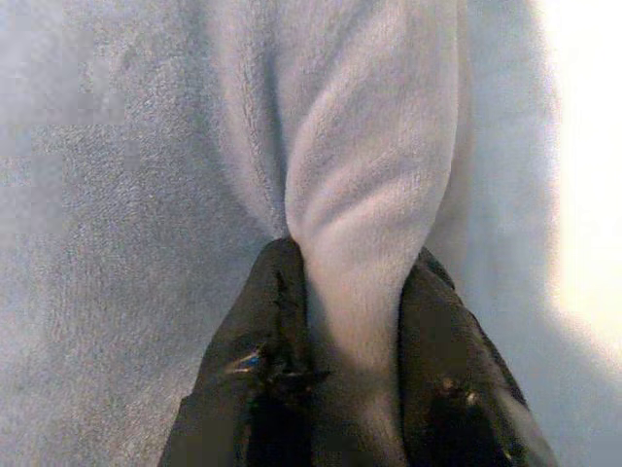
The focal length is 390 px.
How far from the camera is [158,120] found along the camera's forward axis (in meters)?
0.09

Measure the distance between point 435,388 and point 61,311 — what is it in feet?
0.27

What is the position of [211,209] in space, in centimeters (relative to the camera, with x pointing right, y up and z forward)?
(-2.4, 0.6, 9.5)

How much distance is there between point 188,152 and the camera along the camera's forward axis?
9.2 centimetres

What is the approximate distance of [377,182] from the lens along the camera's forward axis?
7.5cm

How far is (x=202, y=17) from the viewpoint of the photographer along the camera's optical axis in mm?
84

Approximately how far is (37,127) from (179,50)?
0.128ft

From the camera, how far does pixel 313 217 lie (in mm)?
83

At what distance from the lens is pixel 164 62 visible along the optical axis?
0.09m

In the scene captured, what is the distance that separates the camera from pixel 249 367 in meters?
0.06

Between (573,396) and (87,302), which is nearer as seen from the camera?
(87,302)

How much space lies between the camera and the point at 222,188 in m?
0.10

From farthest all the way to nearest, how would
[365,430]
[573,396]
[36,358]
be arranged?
[573,396]
[36,358]
[365,430]

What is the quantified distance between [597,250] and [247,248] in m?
0.10

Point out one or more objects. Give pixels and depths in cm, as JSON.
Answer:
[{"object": "similar ridge", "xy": [359, 253], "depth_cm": 7.5}]

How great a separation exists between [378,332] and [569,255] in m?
0.08

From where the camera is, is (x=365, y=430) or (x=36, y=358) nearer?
(x=365, y=430)

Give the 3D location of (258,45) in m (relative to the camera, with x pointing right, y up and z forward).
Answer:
(-0.011, 0.039, 0.081)
